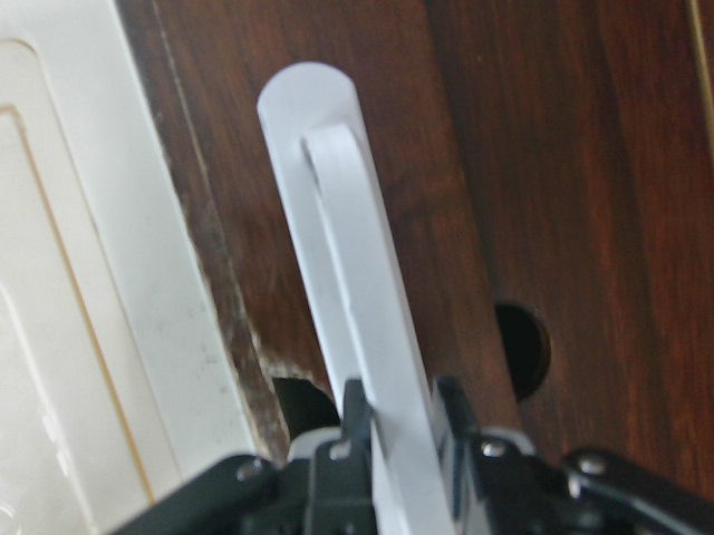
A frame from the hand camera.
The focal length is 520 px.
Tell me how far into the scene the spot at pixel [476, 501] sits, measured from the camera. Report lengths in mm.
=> 94 millimeters
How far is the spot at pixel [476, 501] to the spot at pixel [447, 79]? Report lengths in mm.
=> 134 millimeters
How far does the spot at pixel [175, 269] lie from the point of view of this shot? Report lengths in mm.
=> 174 millimeters
